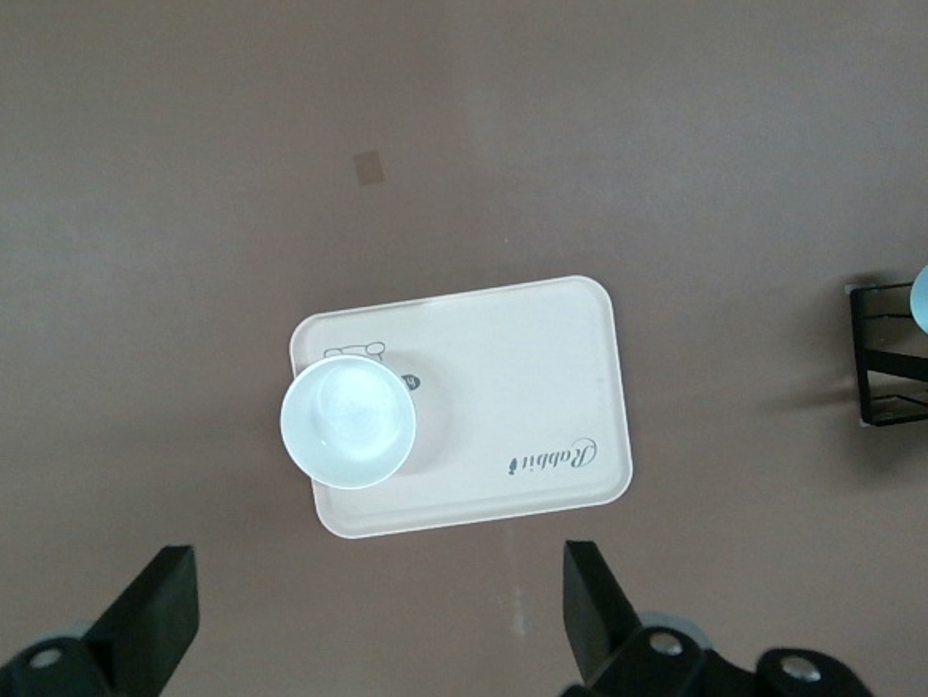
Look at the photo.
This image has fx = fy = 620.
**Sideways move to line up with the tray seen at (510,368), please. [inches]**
3.7 in to the right, roughly.

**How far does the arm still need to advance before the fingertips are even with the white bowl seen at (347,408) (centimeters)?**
Around 41.2 cm forward.

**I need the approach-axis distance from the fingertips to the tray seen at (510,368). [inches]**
Approx. 16.6 in.

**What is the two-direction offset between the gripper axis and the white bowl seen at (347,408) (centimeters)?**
It's 6.0 cm to the left and 5.6 cm down in the gripper's frame.

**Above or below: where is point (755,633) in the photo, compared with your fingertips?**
Point (755,633) appears below the fingertips in the photo.

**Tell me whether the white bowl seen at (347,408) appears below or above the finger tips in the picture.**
In the picture, the white bowl seen at (347,408) is above the finger tips.

